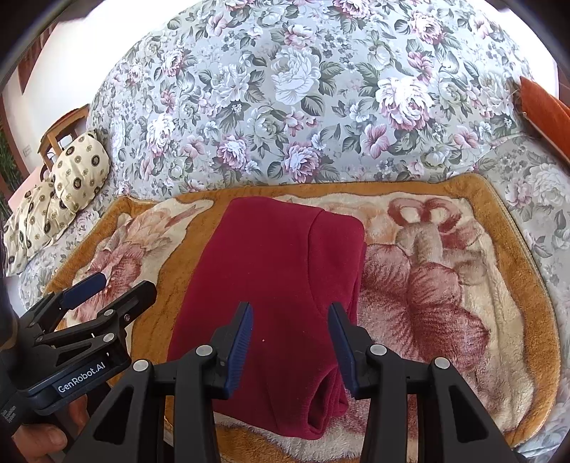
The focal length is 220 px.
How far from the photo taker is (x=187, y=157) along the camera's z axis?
1.555ft

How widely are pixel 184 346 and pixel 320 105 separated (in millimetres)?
448

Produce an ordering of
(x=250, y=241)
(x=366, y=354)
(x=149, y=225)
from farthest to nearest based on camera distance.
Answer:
(x=149, y=225)
(x=250, y=241)
(x=366, y=354)

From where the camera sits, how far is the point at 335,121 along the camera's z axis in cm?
36.3

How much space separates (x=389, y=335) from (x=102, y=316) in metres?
0.245

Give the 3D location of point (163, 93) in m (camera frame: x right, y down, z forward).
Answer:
(-0.331, -0.427, 0.405)

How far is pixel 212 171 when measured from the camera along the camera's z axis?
48.0 centimetres

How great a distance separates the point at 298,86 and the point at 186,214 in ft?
1.212

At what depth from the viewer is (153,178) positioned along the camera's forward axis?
0.529 meters

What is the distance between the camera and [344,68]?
310mm

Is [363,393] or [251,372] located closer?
[363,393]

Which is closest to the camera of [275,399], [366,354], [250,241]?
[366,354]

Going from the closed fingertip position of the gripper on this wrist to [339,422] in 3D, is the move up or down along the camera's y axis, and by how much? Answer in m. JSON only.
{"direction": "down", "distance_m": 0.121}

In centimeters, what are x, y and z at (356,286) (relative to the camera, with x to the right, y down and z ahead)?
(6.1, 3.0, 18.6)

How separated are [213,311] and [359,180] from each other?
373 mm

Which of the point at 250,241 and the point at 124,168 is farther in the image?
the point at 124,168

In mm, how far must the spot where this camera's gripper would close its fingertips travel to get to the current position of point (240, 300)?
71

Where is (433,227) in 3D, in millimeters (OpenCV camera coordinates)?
(222, -38, 277)

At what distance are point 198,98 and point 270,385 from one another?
1.905 feet

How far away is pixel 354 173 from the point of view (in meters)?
0.411

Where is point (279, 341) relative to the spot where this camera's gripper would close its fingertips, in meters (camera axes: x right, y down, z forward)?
(-0.006, 0.027, 0.019)

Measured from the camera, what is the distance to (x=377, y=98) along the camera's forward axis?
32.1cm

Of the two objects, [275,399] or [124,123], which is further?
[124,123]

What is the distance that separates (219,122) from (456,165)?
1.705 ft

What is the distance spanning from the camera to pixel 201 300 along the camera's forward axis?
7.81 inches

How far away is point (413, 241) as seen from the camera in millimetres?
270

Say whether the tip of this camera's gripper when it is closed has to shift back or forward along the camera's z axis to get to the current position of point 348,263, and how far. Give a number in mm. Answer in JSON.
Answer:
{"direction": "forward", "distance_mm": 63}
